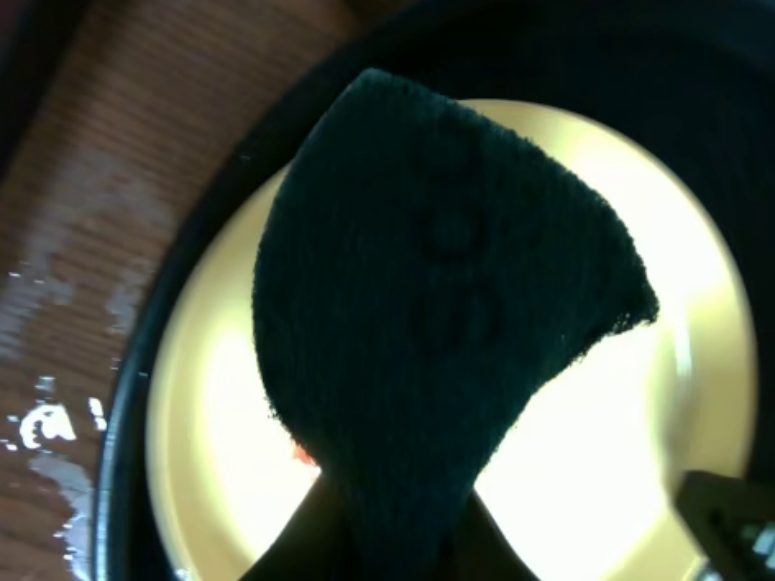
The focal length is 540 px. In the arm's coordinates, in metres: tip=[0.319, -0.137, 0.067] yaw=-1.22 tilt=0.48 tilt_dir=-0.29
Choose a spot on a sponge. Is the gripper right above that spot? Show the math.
Sponge: pixel (450, 271)
Going straight down, the gripper lands at: (386, 475)
Gap right in the picture ≈ 0.003 m
Gap up in the picture ≈ 0.037 m
Picture right, in the arm's axes = (cos(yaw), sin(yaw)) = (cos(-1.22), sin(-1.22)) = (0.344, -0.939)
Picture up, in the arm's axes = (-sin(yaw), cos(yaw)) = (0.939, 0.344)
Move = gap right × picture right + gap up × picture up = 0.003 × (0.344, -0.939) + 0.037 × (0.939, 0.344) = (0.036, 0.010) m
New position = tip + move = (0.319, -0.137) + (0.036, 0.010) = (0.355, -0.127) m
Distance to move = √(0.036² + 0.010²) = 0.037 m
Lined up (within 0.02 m)? 0.037 ≥ 0.02, so no
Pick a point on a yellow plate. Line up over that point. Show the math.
Yellow plate: pixel (655, 399)
Going straight down, the gripper lands at: (386, 475)
Gap right in the picture ≈ 0.130 m
Gap up in the picture ≈ -0.017 m (measured parallel to the ground, though from here the point appears above the landing spot)
Picture right, in the arm's axes = (cos(yaw), sin(yaw)) = (cos(-1.22), sin(-1.22)) = (0.344, -0.939)
Picture up, in the arm's axes = (-sin(yaw), cos(yaw)) = (0.939, 0.344)
Move = gap right × picture right + gap up × picture up = 0.130 × (0.344, -0.939) + (-0.017) × (0.939, 0.344) = (0.029, -0.128) m
New position = tip + move = (0.319, -0.137) + (0.029, -0.128) = (0.348, -0.265) m
Distance to move = √(0.029² + (-0.128)²) = 0.131 m
Lined up before moving (within 0.02 m)? 0.131 ≥ 0.02, so no
